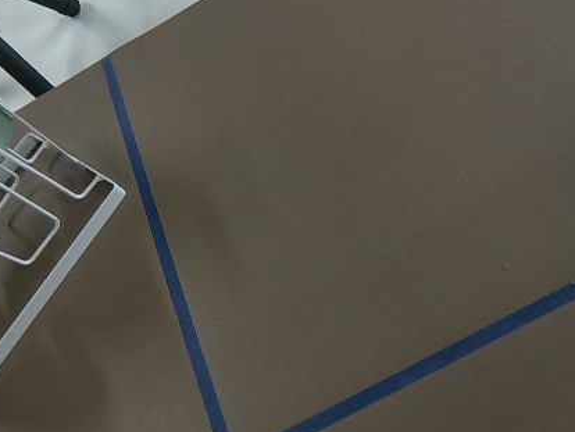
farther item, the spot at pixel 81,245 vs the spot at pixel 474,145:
spot at pixel 81,245
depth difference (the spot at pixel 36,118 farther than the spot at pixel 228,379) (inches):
7.2
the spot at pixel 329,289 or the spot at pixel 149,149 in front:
spot at pixel 329,289
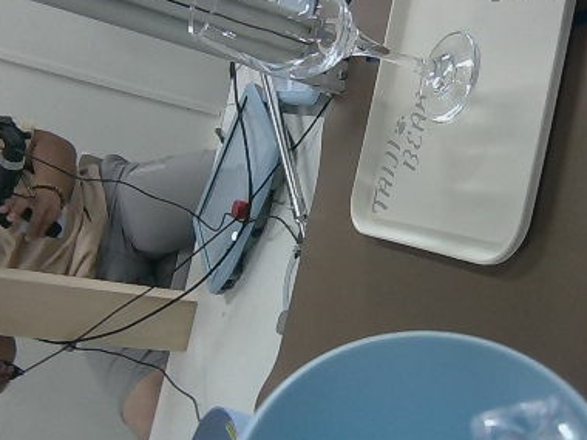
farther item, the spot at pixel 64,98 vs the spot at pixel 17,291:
spot at pixel 64,98
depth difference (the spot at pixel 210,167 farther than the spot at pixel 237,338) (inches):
15.4
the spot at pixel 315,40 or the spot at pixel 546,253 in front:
spot at pixel 546,253
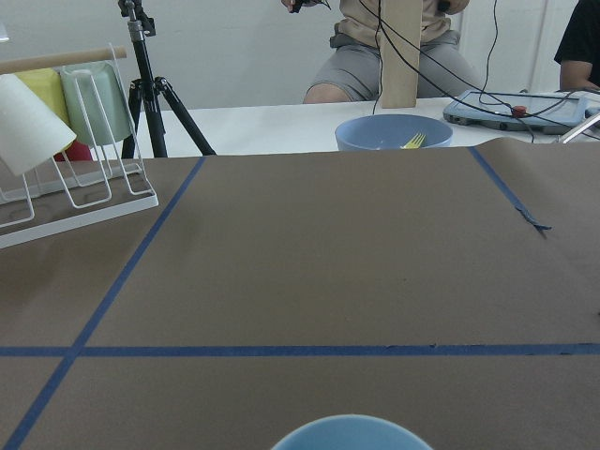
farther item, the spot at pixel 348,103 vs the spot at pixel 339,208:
spot at pixel 348,103
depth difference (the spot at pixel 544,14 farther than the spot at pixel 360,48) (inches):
29.0
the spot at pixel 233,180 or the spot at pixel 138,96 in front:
spot at pixel 233,180
